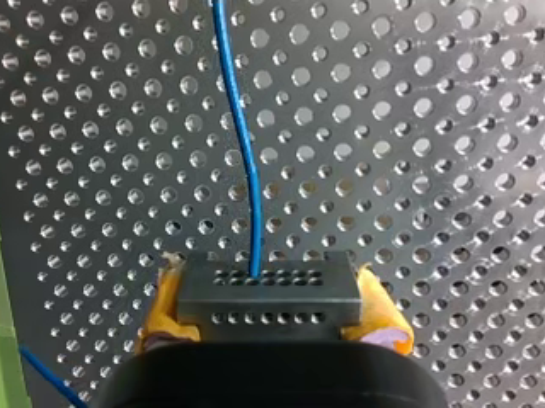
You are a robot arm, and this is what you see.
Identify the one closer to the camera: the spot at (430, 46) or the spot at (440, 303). the spot at (430, 46)
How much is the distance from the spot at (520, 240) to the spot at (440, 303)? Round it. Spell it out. two inches
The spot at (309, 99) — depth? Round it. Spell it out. eleven inches
